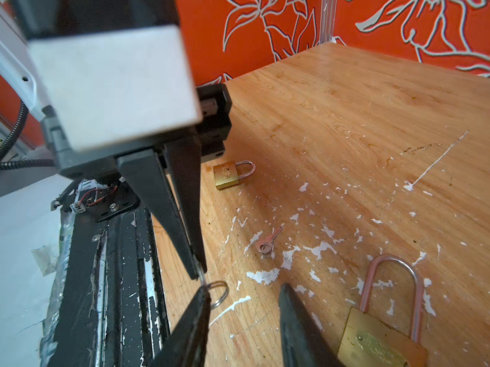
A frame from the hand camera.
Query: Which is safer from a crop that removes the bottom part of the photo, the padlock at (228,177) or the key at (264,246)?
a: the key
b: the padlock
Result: b
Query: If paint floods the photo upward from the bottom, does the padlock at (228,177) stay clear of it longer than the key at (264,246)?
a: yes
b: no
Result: a
